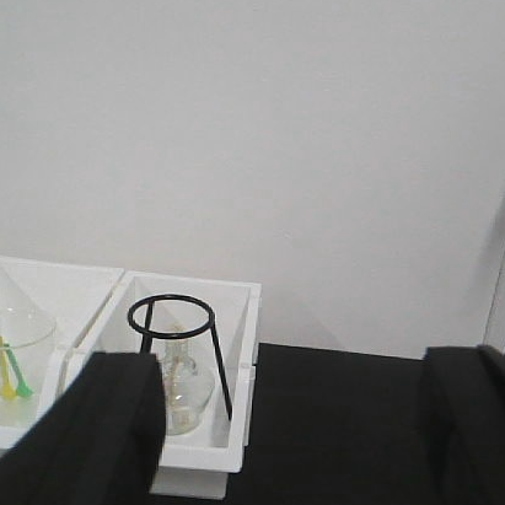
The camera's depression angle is 23 degrees.
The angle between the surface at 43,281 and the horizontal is 78 degrees.
